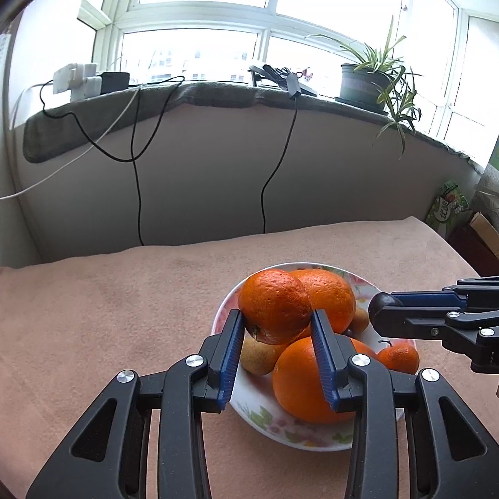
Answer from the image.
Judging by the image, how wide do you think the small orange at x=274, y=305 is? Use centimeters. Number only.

3.3

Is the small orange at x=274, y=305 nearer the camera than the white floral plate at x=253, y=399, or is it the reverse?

small orange

